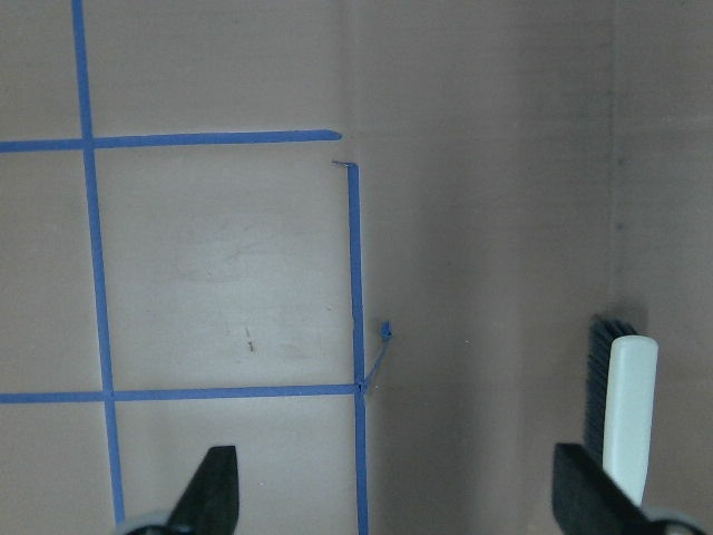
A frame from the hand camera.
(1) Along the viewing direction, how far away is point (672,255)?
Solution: Approximately 48.0 centimeters
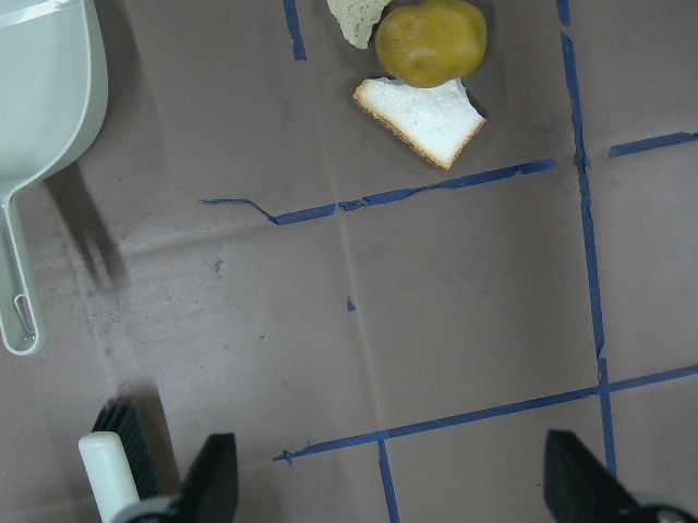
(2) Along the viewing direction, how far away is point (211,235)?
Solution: Approximately 47.8 centimeters
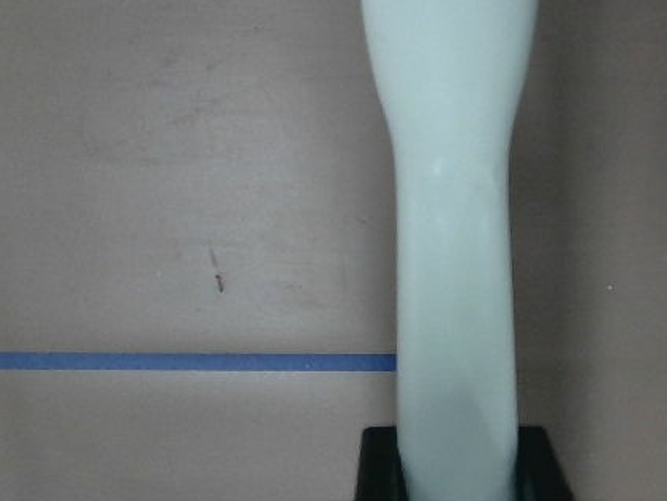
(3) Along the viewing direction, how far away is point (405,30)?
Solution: Approximately 14.4 centimeters
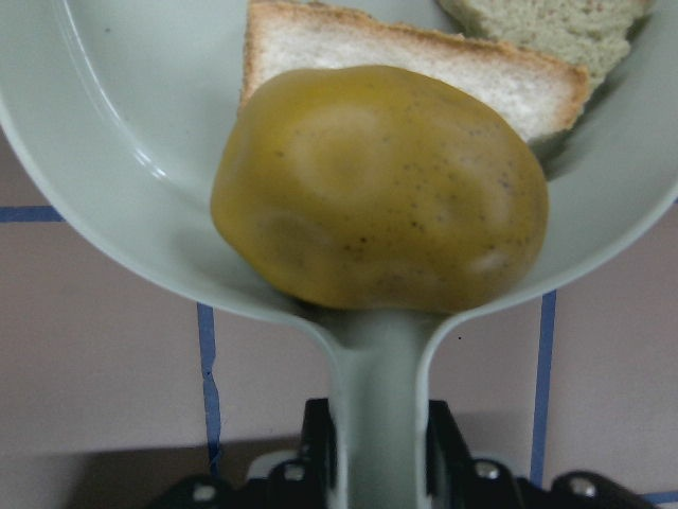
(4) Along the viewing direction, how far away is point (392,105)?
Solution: Approximately 11.8 centimeters
